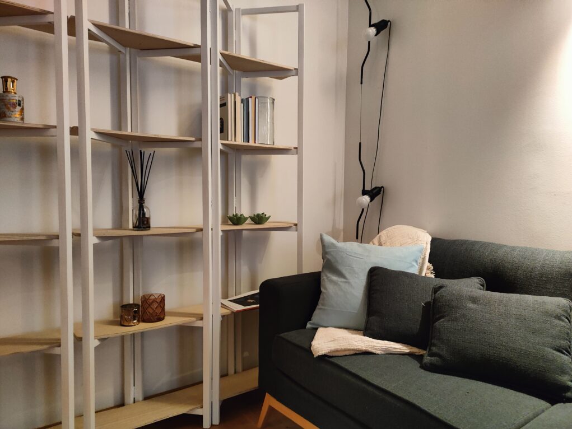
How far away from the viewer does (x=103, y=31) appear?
176cm

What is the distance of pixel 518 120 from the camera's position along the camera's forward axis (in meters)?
1.92

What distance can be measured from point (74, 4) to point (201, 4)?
573mm

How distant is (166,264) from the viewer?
2.21 m

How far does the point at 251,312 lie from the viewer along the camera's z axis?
2545mm

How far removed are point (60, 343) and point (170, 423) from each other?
70cm

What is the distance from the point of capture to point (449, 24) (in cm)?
222

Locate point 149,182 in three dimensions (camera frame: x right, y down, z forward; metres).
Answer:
(-0.70, -0.17, 2.14)

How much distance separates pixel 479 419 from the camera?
1154mm

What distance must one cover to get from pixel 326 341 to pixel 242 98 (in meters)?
1.32

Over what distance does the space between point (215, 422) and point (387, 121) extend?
1941 mm

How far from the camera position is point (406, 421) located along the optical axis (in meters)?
1.26

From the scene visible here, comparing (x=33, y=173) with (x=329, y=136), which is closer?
(x=33, y=173)

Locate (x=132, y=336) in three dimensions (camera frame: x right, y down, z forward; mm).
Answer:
(-771, 615, 2086)

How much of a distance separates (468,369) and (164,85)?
189 cm

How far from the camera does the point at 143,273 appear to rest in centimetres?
215

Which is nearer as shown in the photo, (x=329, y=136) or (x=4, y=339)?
(x=4, y=339)

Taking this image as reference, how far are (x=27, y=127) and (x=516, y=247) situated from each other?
1998mm

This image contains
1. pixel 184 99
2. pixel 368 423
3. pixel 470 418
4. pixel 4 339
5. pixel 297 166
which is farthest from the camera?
pixel 297 166

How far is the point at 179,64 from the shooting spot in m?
2.21

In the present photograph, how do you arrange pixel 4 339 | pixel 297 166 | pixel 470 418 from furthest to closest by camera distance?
1. pixel 297 166
2. pixel 4 339
3. pixel 470 418

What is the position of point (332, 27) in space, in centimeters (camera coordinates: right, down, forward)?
(31, -126, 281)

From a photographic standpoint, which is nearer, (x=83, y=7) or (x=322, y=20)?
(x=83, y=7)
